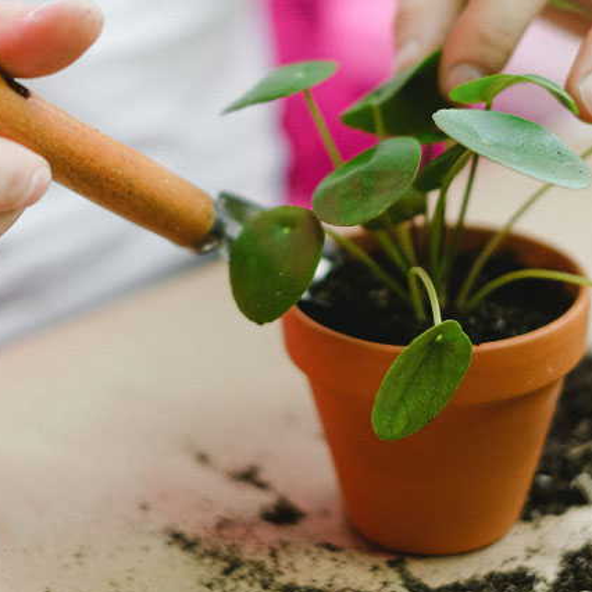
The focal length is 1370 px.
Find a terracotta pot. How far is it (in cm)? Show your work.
Pixel: (459, 442)
Opposite edges: (342, 495), (587, 320)
Size in the image = sqrt((587 - 342)^2 + (495 - 320)^2) = 301 px
Physical size ≈ 9.6 cm
Distance = focal length * physical size / size in the image = 1370 * 9.6 / 301 = 43.7 cm
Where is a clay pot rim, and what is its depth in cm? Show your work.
Pixel: (489, 345)
Opposite edges: (314, 331), (587, 286)
Size in the image = sqrt((587 - 314)^2 + (331 - 286)^2) = 277 px
Physical size ≈ 8.6 cm
Distance = focal length * physical size / size in the image = 1370 * 8.6 / 277 = 42.5 cm
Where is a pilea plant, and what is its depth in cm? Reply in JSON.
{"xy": [421, 195], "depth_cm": 43.9}
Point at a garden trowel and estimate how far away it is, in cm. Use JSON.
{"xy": [89, 156], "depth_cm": 40.5}
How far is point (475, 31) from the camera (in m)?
0.463
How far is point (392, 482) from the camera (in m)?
0.439
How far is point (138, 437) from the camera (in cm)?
51.6
